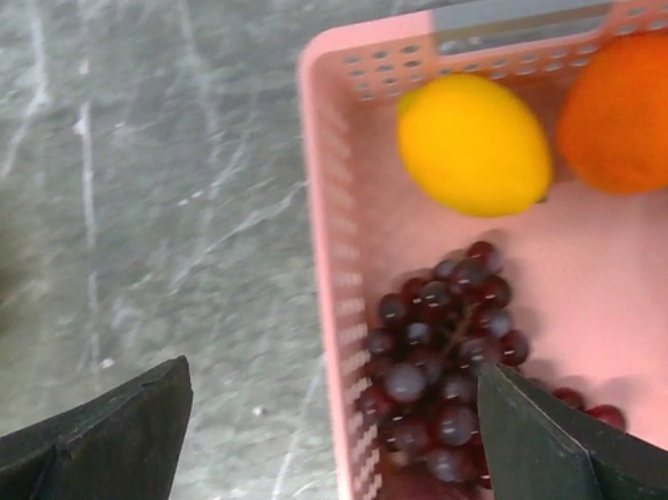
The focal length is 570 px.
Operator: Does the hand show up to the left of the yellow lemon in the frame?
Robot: yes
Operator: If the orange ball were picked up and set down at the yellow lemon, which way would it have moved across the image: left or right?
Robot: left
